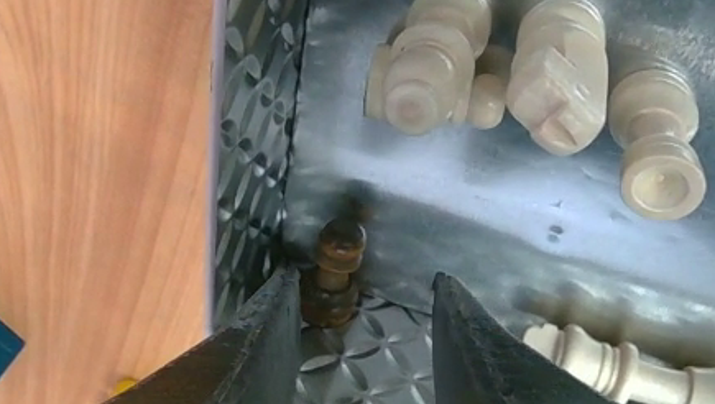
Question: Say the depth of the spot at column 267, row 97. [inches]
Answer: 5.6

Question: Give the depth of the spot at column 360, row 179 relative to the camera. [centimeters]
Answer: 17.7

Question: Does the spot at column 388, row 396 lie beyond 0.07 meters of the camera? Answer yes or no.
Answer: Yes.

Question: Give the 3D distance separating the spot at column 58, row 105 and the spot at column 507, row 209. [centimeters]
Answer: 12.8

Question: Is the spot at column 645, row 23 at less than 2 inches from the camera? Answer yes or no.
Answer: No.

